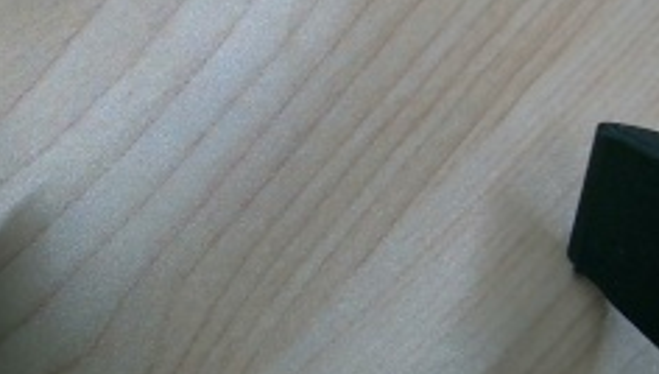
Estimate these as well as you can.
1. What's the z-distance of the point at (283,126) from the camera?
7.6 cm
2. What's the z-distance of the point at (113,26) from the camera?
7.7 cm
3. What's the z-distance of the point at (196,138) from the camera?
7.4 cm
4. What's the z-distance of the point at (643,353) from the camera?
7.5 cm
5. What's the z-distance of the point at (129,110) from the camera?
7.4 cm
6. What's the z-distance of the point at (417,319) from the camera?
7.2 cm
